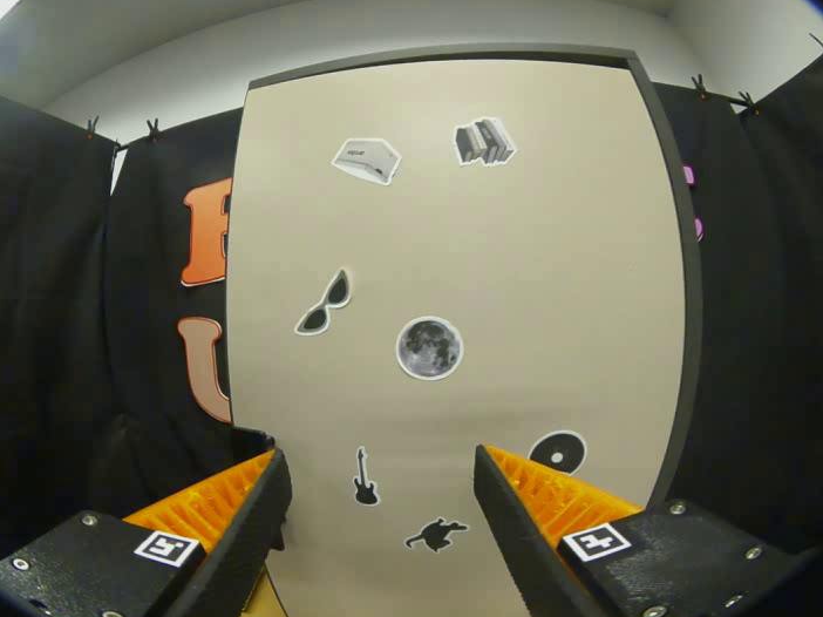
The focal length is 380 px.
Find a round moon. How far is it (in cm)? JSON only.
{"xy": [428, 343], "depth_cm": 26.7}
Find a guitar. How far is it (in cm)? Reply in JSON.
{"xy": [366, 487], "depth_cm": 26.9}
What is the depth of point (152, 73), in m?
1.534
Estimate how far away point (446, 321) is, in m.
0.266
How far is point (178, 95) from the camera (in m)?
1.490
